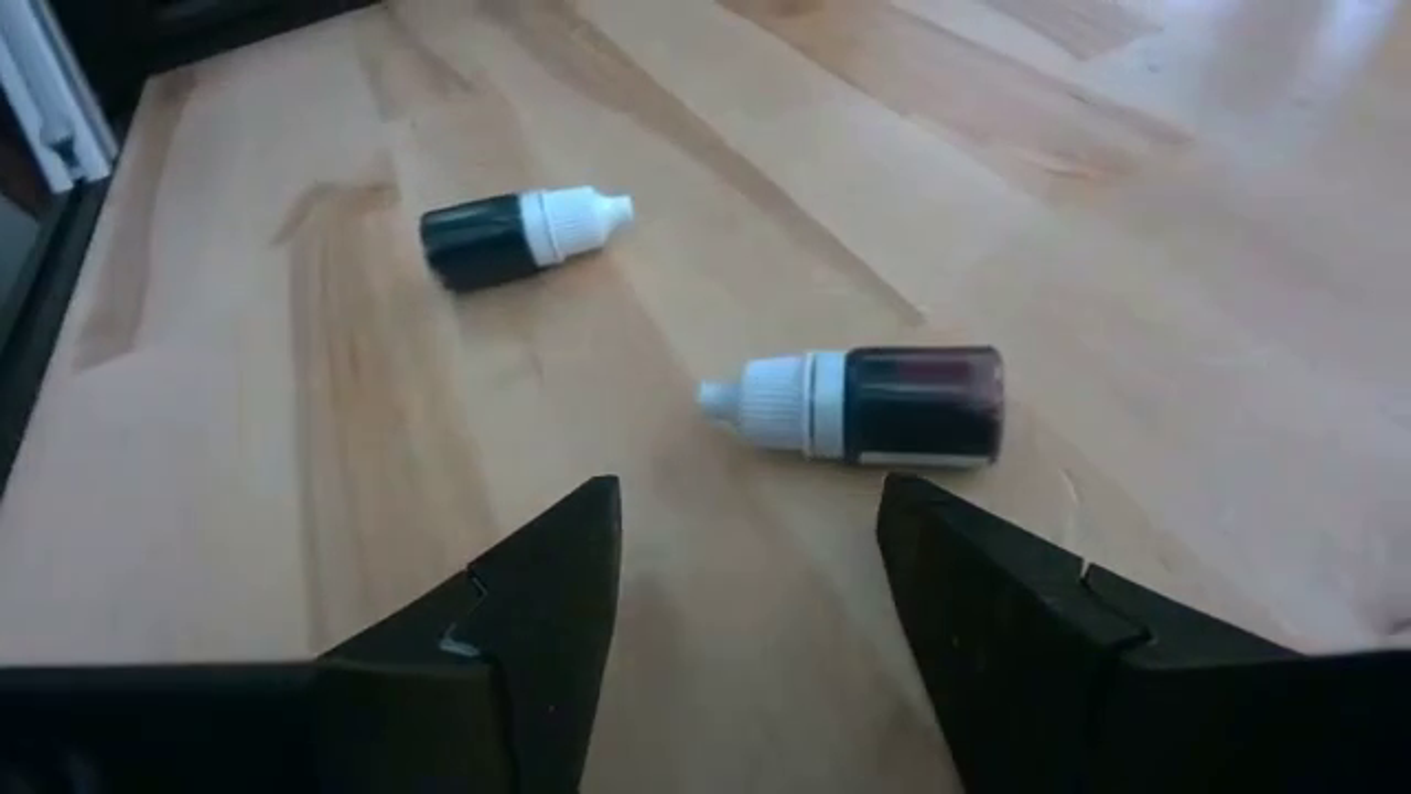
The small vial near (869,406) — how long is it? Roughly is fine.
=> roughly 45 mm
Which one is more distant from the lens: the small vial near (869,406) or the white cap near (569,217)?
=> the white cap
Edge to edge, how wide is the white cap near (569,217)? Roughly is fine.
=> roughly 14 mm
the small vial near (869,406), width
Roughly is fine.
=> roughly 16 mm
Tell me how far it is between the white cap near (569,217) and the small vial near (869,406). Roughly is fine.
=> roughly 82 mm
